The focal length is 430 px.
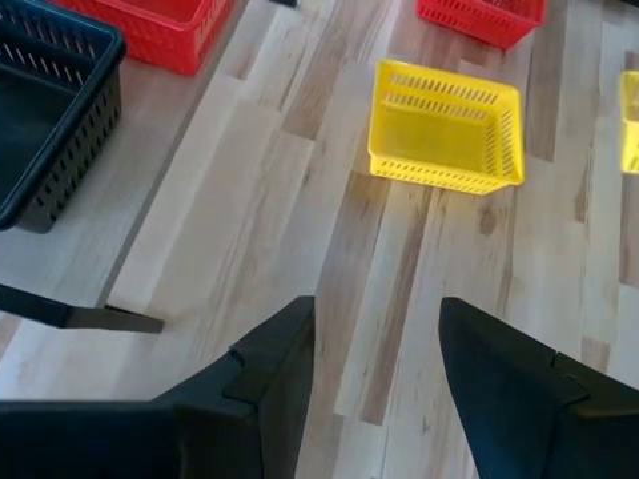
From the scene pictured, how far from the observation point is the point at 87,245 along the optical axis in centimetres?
24.3

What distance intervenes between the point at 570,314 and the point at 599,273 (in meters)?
0.063

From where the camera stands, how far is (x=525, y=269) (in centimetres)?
43.3

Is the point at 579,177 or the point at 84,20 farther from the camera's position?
the point at 579,177

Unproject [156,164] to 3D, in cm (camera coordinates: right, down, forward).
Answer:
(-9.7, -4.5, 26.4)

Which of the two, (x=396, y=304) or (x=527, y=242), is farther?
(x=527, y=242)

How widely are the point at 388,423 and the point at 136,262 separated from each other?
26.2 centimetres

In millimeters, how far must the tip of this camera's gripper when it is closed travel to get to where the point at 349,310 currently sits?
293

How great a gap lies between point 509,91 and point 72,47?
385mm

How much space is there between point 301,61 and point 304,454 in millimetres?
397

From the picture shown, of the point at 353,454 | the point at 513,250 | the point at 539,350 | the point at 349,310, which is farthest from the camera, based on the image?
the point at 513,250

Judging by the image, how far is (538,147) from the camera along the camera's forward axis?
48.7 centimetres

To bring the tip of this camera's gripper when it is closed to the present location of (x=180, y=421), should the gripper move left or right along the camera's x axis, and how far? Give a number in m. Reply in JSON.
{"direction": "left", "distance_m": 0.028}

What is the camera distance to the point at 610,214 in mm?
469

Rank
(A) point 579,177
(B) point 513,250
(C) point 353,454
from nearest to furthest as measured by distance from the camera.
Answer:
(C) point 353,454, (B) point 513,250, (A) point 579,177

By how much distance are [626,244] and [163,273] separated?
0.487 metres

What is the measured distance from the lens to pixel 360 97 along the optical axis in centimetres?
47.8

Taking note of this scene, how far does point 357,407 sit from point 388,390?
0.103 feet

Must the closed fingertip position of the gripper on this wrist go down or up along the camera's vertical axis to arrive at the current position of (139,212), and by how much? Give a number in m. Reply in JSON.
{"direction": "up", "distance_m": 0.036}

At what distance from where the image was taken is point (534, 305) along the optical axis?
42.1 cm

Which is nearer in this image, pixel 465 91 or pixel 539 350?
pixel 539 350

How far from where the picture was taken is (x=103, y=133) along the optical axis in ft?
0.832

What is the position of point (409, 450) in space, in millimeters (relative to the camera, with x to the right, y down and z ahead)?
(77, 182, 364)

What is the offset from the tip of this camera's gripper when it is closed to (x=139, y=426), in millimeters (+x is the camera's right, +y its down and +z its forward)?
(-31, -5, -74)

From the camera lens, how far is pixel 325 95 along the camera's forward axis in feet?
1.552

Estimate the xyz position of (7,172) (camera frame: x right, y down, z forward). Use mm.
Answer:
(-172, -37, 248)

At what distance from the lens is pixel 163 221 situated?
1.328ft
